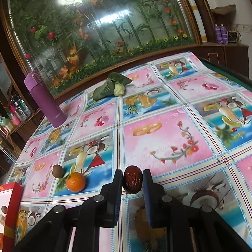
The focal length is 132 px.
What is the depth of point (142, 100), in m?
0.325
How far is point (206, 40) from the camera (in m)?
0.951
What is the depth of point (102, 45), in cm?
100.1
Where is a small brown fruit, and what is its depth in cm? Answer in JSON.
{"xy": [57, 170], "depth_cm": 21.7}
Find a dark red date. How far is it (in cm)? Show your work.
Pixel: (132, 179)
Edge pixels: (131, 194), (134, 165)
Apparent size = √((134 − 131)² + (194 − 165)²) = 29 px
True size ≈ 2.7 cm
Depth = focal length × true size ÷ apparent size = 132 × 2.7 ÷ 29 = 12.3 cm
